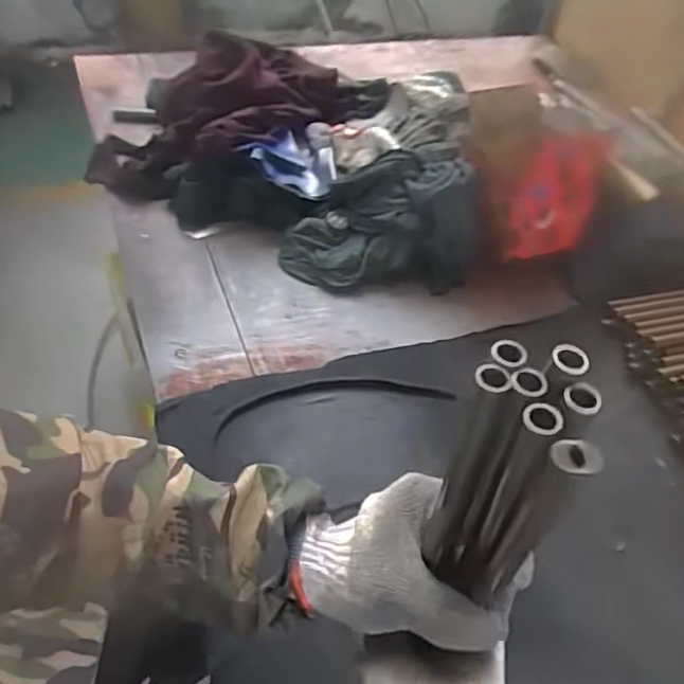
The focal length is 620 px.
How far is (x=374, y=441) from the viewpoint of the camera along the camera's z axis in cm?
63.4

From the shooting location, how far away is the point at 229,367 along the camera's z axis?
66.7 cm

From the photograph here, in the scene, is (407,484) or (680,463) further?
(680,463)

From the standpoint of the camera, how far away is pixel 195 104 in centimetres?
86.2

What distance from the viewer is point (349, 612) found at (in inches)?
13.69

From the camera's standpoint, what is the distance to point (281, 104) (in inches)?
33.87

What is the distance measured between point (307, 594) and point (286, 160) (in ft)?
1.988

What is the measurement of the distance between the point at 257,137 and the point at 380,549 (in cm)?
60.5

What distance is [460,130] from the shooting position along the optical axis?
2.887 ft

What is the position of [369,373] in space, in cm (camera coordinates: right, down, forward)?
(3.0, 3.4, 67.7)

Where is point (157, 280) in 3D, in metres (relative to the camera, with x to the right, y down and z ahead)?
(-0.222, -0.074, 0.739)

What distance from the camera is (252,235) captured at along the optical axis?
0.790 metres

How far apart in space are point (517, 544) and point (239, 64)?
762 millimetres

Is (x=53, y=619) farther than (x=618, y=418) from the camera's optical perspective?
No

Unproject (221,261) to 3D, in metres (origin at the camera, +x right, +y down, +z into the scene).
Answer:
(-0.148, -0.100, 0.760)

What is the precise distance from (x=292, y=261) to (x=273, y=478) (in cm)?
41.7

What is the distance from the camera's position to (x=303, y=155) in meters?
0.834

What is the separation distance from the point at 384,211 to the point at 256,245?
16.7 centimetres

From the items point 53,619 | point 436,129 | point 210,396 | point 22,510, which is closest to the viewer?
point 22,510

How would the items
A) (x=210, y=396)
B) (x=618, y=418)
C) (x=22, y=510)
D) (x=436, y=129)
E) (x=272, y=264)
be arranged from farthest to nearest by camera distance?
(x=436, y=129)
(x=272, y=264)
(x=618, y=418)
(x=210, y=396)
(x=22, y=510)

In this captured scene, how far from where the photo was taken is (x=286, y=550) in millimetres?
358

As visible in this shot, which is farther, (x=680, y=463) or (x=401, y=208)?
(x=401, y=208)

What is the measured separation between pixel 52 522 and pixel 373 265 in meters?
0.495
